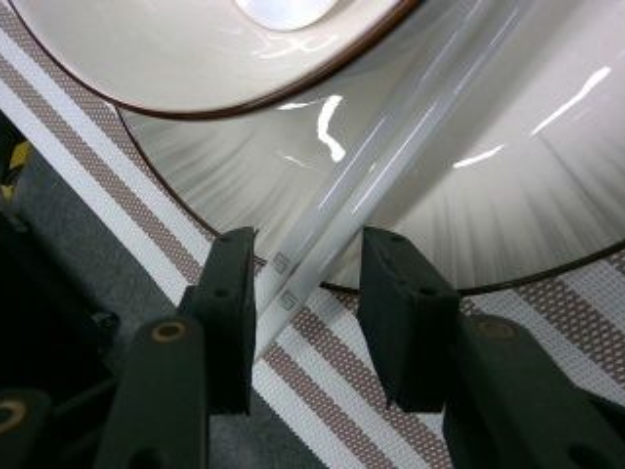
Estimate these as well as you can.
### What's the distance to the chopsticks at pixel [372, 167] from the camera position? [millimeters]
115 millimeters

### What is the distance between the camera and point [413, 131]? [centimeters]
11.6 centimeters

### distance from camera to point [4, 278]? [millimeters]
1101 millimeters

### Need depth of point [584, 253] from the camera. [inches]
3.8 inches

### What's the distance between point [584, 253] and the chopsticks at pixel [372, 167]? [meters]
0.052 meters

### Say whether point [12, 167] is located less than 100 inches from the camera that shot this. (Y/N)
Y

